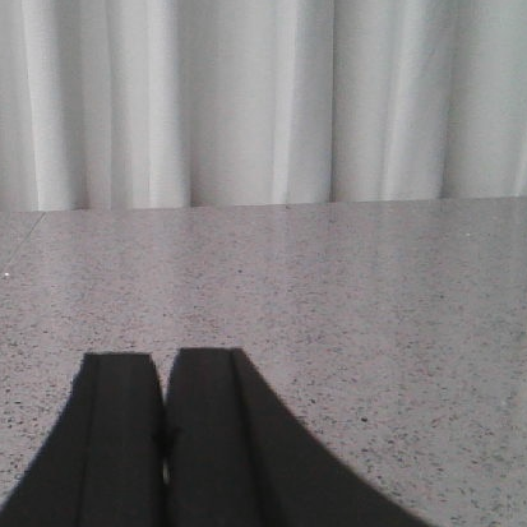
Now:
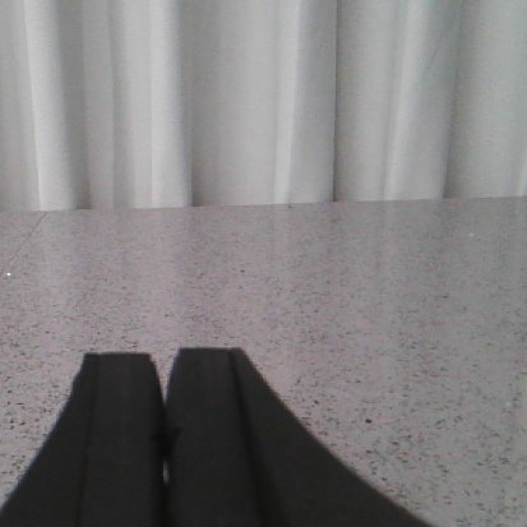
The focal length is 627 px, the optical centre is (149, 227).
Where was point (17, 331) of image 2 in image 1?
[15, 330]
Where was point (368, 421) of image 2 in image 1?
[364, 420]
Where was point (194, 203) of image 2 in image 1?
[192, 203]
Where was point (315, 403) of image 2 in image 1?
[312, 402]
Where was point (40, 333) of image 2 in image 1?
[38, 333]
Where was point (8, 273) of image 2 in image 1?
[6, 273]
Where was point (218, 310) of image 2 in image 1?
[216, 310]
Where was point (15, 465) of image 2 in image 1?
[13, 463]
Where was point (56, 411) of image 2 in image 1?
[54, 410]
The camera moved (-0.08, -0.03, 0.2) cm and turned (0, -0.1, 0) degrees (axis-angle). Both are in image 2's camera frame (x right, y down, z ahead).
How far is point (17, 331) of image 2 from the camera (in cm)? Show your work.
In image 1: (15, 330)
Lens distortion: small
With the camera's turn undone = (15, 330) rotated by (0, 0.1, 0) degrees = (16, 330)
Disparity in x = 16 - 17 = -1 px, too small to triangulate
Depth ~ 42.5 cm
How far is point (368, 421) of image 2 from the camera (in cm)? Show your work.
In image 1: (364, 420)
Lens distortion: small
With the camera's turn undone = (364, 420) rotated by (0, 0.1, 0) degrees = (365, 420)
Disparity in x = 365 - 368 = -3 px, too small to triangulate
Depth ~ 32.1 cm
